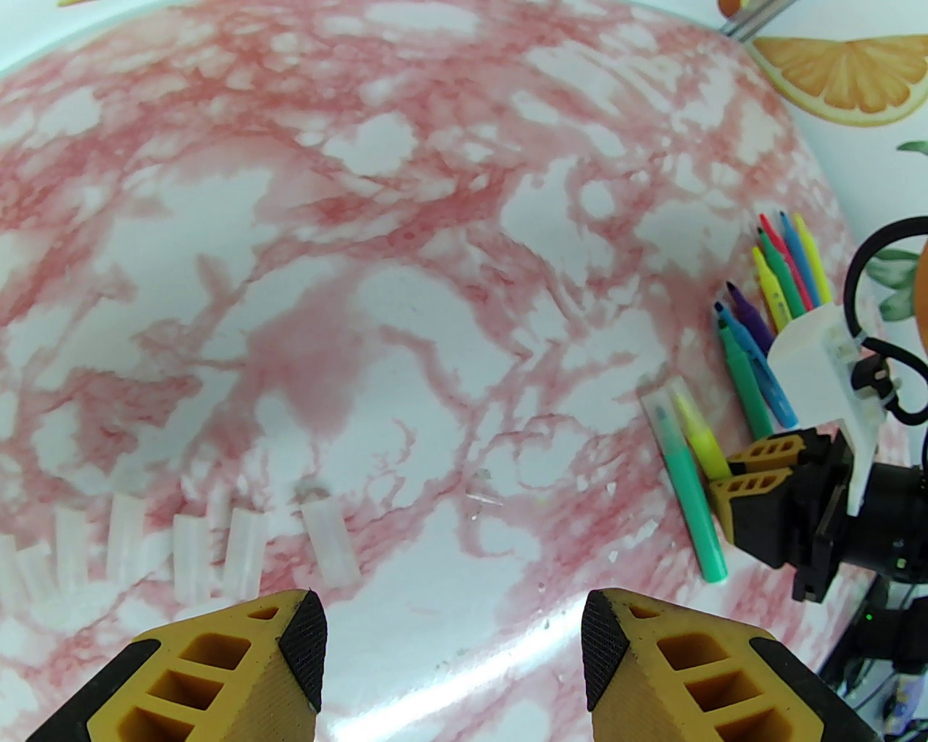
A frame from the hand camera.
the yellow pen at [697, 431] less than 0.5 meters from the end effector fingertips
(A) Yes
(B) No
Answer:
A
left or right of the jaws: the teal-green plastic marker at [681, 467]
(A) left
(B) right
Answer:
B
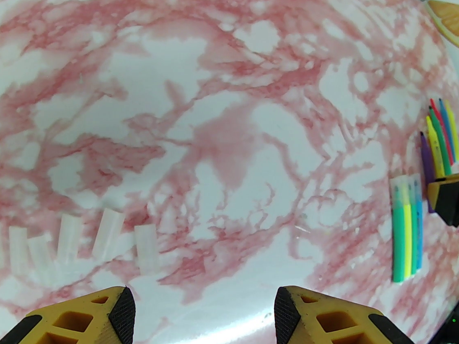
the teal-green plastic marker at [398, 203] less than 0.19 meters from the end effector fingertips
(A) No
(B) Yes
Answer:
A
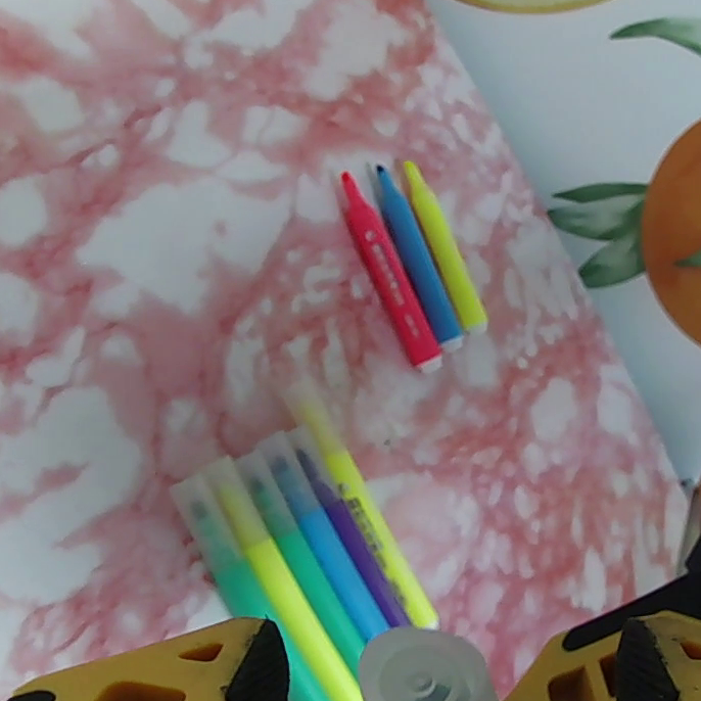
the pen cap at [277, 451] less than 0.3 meters from the end effector fingertips
(A) No
(B) Yes
Answer:
B
